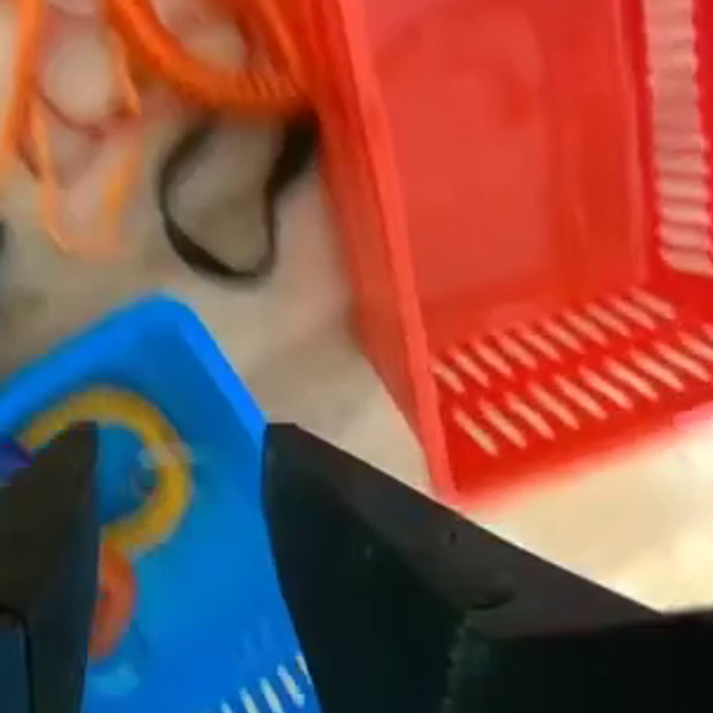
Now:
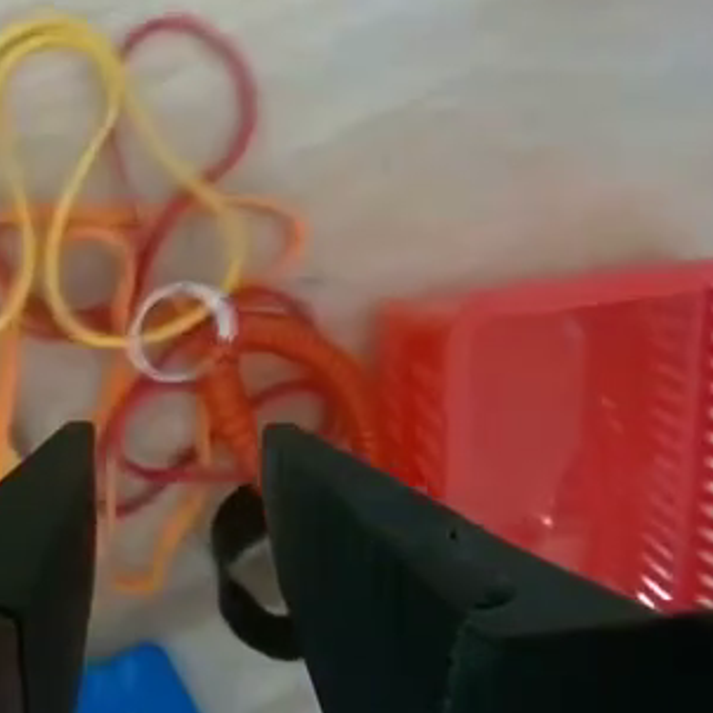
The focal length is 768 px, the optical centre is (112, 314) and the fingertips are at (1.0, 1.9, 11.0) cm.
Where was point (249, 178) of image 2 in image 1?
out of view
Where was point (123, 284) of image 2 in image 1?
out of view
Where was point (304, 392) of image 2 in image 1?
[221, 20]
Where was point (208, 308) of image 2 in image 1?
out of view
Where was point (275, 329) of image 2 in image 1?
out of view
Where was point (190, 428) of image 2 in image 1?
[111, 71]
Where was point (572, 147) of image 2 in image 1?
out of view
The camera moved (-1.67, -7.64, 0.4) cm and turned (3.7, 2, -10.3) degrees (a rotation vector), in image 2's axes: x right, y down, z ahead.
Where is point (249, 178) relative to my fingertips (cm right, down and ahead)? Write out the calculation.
In image 1: out of view, so can't triangulate
Depth by eye ≈ 18.2 cm
Right of the camera = (x - centre x) · depth / focal length = (249 - 112) · 18.2 / 768 = 3.2 cm
Down from the camera = (y - centre y) · depth / focal length = (178 - 314) · 18.2 / 768 = -3.2 cm
Offset = (right, down, depth) - fingertips = (3.2, -3.2, 18.2) - (1.0, 1.9, 11.0) = (2.2, -5.1, 7.2) cm
Between the fingers? no
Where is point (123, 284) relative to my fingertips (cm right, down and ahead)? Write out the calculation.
In image 1: out of view, so can't triangulate
Depth by eye ≈ 17.5 cm
Right of the camera = (x - centre x) · depth / focal length = (123 - 112) · 17.5 / 768 = 0.3 cm
Down from the camera = (y - centre y) · depth / focal length = (284 - 314) · 17.5 / 768 = -0.7 cm
Offset = (right, down, depth) - fingertips = (0.3, -0.7, 17.5) - (1.0, 1.9, 11.0) = (-0.7, -2.6, 6.5) cm
Between the fingers? no
